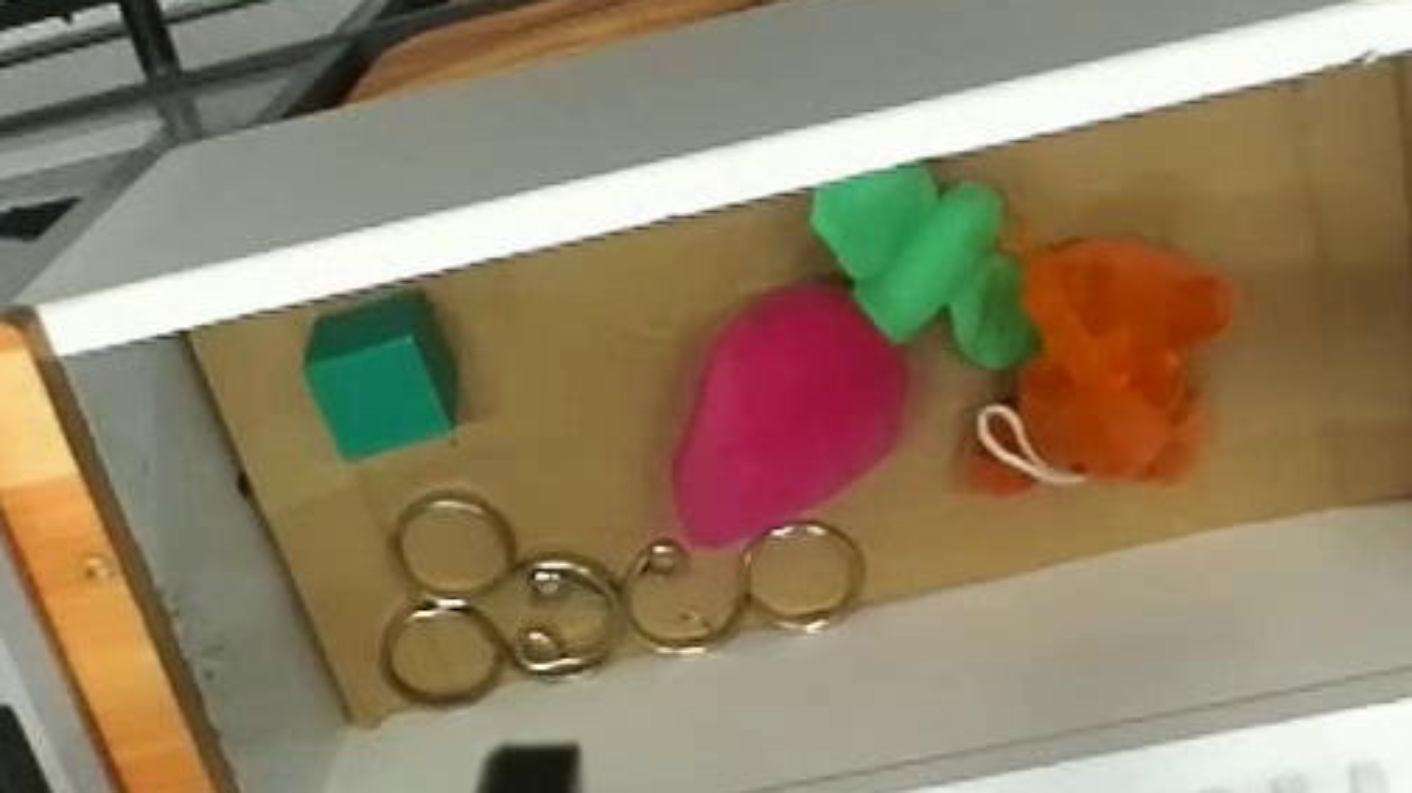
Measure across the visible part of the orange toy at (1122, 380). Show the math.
Real size ~ 5.9 cm
Endpoints: (1117, 476), (1131, 241)
Size in pixels = sqrt((1131 - 1117)**2 + (476 - 241)**2) = 235 px
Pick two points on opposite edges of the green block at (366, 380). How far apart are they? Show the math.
Real size ~ 3.7 cm
Endpoints: (312, 397), (448, 355)
Size in pixels = sqrt((448 - 312)**2 + (397 - 355)**2) = 142 px
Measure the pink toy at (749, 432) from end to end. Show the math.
Real size ~ 6.8 cm
Endpoints: (673, 493), (879, 332)
Size in pixels = sqrt((879 - 673)**2 + (493 - 332)**2) = 261 px
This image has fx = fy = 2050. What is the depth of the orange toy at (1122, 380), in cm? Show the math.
Distance from the camera = focal length * real size / size in pixels = 2050 * 5.9 / 235 = 51.5 cm
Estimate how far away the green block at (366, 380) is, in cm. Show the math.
Distance from the camera = focal length * real size / size in pixels = 2050 * 3.7 / 142 = 53.4 cm
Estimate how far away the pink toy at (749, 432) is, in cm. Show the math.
Distance from the camera = focal length * real size / size in pixels = 2050 * 6.8 / 261 = 53.4 cm
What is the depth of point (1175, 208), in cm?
52.9
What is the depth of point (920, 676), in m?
0.565
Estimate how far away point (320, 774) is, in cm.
59.3
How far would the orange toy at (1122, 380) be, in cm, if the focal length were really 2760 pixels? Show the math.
Distance from the camera = focal length * real size / size in pixels = 2760 * 5.9 / 235 = 69.3 cm
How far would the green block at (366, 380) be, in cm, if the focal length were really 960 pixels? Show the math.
Distance from the camera = focal length * real size / size in pixels = 960 * 3.7 / 142 = 25.0 cm
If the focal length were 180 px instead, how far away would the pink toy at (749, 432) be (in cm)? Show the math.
Distance from the camera = focal length * real size / size in pixels = 180 * 6.8 / 261 = 4.7 cm
